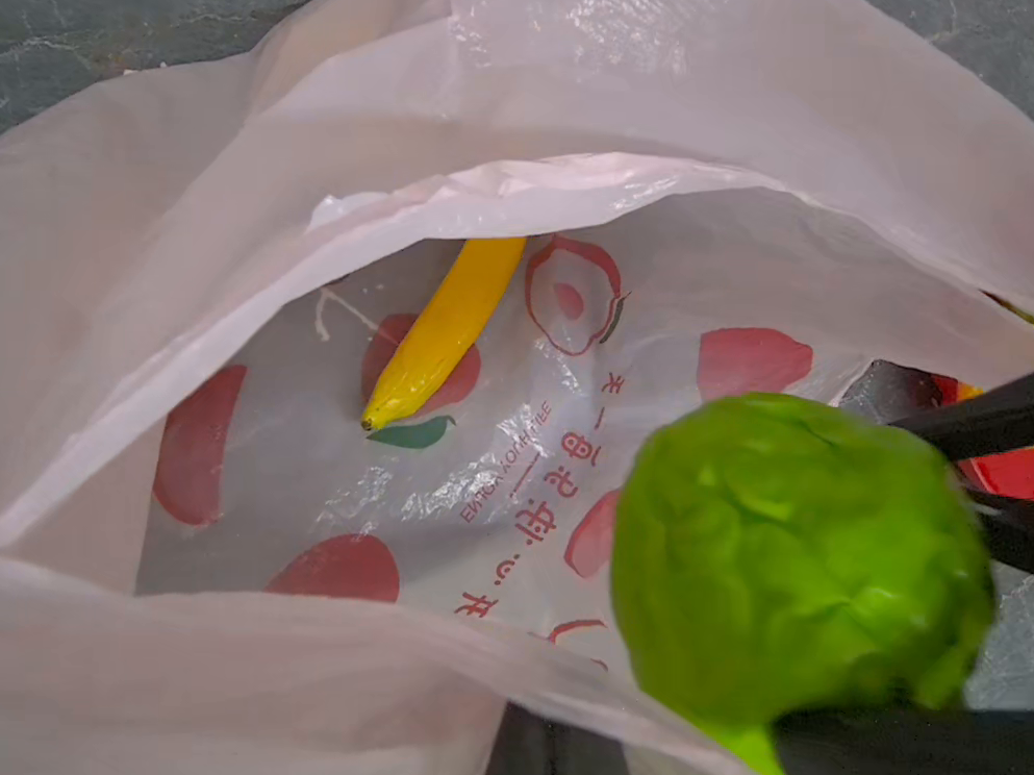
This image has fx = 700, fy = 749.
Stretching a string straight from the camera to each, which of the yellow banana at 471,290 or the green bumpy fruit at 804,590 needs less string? the green bumpy fruit
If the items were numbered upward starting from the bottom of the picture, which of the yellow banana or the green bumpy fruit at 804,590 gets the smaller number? the green bumpy fruit
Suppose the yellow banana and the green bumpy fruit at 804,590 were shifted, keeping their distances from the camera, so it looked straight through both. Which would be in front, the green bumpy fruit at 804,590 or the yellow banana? the green bumpy fruit
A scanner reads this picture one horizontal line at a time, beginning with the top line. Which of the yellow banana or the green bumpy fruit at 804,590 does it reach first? the yellow banana
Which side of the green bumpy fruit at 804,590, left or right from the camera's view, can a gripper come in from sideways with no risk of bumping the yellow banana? right
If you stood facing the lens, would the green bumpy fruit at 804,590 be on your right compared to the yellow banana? no
